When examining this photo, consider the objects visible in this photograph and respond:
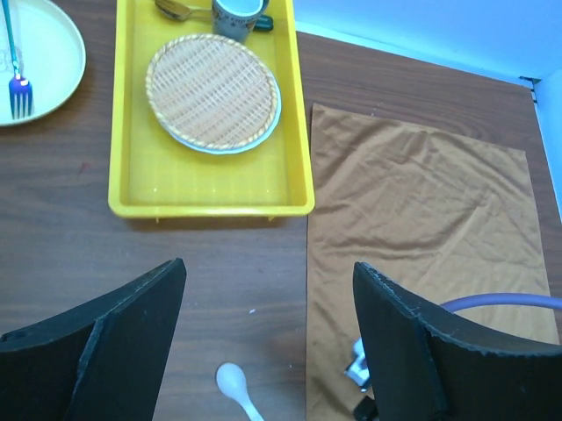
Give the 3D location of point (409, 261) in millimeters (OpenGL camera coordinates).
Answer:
(197, -78, -549)

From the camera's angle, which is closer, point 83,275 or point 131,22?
point 83,275

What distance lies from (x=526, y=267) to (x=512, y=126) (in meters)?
0.298

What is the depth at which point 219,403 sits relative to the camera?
41.3 centimetres

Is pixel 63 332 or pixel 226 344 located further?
pixel 226 344

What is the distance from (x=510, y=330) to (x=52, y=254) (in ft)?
2.292

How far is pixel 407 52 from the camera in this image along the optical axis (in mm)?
673

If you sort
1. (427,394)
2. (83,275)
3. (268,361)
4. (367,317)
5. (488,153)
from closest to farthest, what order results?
(427,394)
(367,317)
(83,275)
(268,361)
(488,153)

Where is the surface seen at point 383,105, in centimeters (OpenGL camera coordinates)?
(17.4, 19.5, -61.6)

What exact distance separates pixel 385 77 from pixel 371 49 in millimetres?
62

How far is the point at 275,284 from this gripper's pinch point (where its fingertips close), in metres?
0.331

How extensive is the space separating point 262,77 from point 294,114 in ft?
0.247

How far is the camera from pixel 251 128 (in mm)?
475

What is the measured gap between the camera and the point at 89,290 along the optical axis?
1.312ft

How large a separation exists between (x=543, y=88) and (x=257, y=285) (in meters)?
0.828

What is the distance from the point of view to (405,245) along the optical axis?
1.819 ft

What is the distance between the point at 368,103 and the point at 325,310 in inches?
14.36

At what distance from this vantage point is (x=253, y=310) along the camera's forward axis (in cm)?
45.3

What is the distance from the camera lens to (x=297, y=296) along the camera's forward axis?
18.79 inches

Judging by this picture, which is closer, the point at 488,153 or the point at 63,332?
the point at 63,332

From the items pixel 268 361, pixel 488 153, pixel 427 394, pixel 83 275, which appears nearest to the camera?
pixel 427 394

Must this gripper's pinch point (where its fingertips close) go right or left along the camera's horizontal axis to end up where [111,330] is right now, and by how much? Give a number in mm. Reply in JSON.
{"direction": "left", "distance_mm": 36}

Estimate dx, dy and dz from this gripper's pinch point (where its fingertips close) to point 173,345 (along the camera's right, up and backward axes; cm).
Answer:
(-12.9, -13.6, -26.5)

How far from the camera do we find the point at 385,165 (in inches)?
22.95

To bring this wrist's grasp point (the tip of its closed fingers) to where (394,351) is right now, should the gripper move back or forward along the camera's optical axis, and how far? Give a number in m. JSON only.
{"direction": "back", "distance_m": 0.053}

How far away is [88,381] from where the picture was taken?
0.075 meters

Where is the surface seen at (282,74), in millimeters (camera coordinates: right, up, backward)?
(-7, 217, -534)
